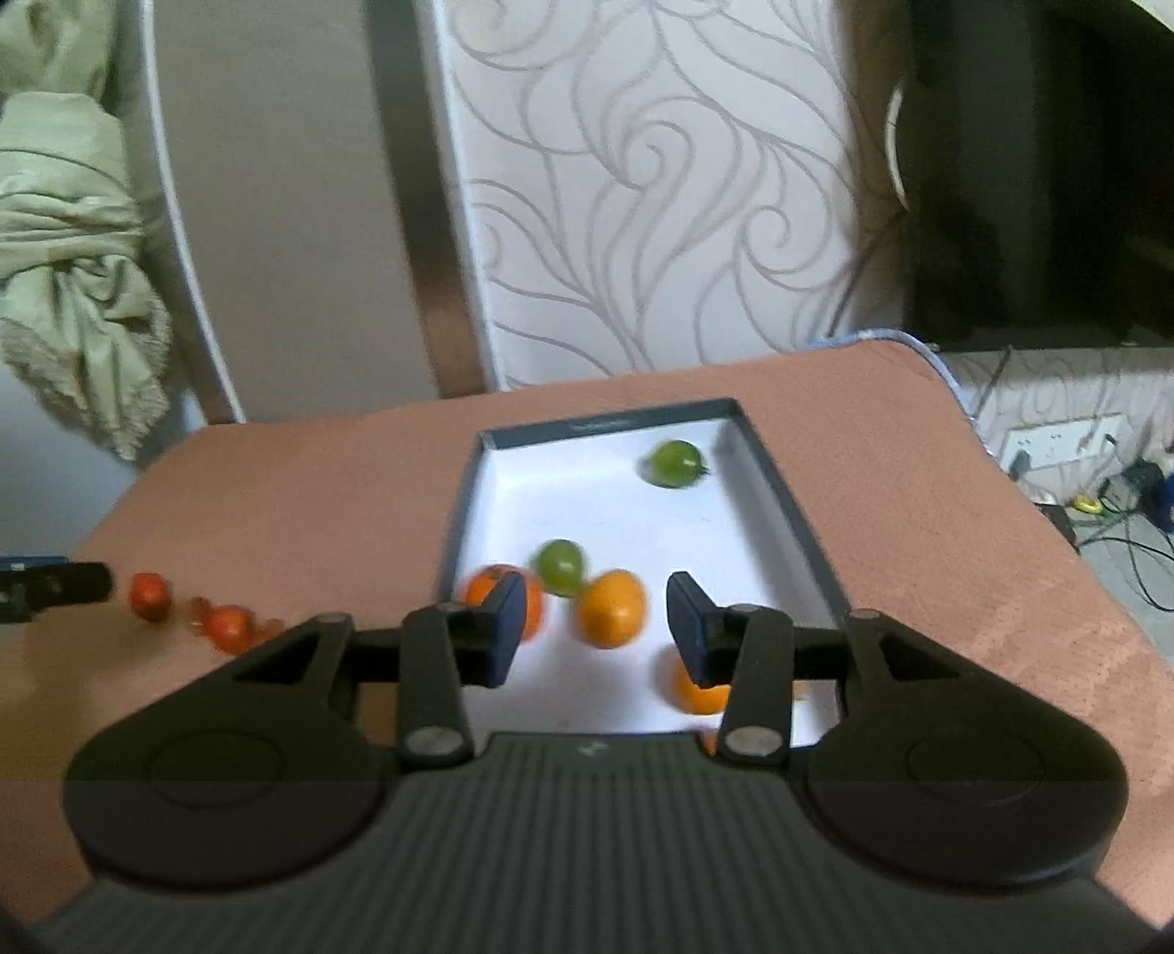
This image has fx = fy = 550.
the orange tomato seen at (609, 607) camera distance (inches): 9.2
gripper opening for the orange tomato seen at (609, 607) (inches): 1.4
the red tomato seen at (148, 597) z-depth (inches): 10.6
